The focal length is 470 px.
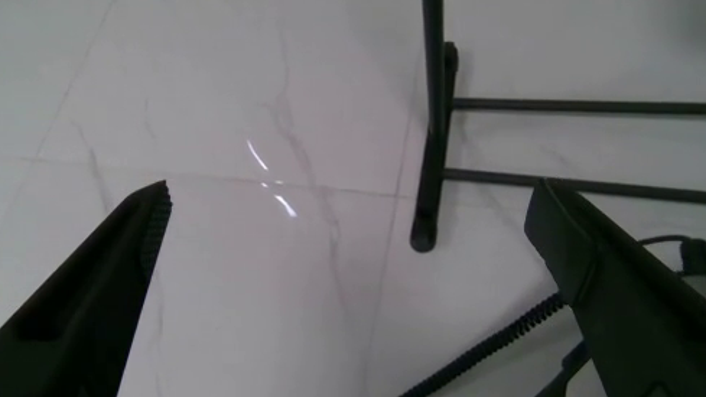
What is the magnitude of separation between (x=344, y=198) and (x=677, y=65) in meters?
0.617

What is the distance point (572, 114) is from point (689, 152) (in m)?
0.180

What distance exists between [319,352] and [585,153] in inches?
21.51

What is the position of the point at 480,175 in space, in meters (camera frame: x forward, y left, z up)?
(0.818, -0.213, 0.039)

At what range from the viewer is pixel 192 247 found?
33.28 inches

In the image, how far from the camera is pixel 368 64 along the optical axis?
95.6 centimetres

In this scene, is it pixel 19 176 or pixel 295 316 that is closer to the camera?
pixel 295 316

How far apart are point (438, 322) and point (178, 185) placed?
0.543 metres

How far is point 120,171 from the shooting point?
93.5 centimetres

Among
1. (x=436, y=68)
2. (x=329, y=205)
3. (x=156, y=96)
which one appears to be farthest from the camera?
(x=156, y=96)

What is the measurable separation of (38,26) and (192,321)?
932 mm

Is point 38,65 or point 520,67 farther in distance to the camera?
point 38,65

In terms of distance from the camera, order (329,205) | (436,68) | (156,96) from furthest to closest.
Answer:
(156,96), (329,205), (436,68)

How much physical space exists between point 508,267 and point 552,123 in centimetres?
27.4

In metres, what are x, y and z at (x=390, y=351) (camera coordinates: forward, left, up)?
(0.727, -0.057, -0.236)

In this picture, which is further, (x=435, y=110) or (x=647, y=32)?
(x=647, y=32)

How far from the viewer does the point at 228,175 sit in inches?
35.33

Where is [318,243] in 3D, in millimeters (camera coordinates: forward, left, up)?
(815, 61, -78)

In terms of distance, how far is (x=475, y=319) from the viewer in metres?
0.729

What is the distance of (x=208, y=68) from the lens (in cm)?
101.4

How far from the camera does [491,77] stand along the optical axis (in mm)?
904

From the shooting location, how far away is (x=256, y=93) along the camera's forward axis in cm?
96.8

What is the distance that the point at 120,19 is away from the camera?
112.0 centimetres
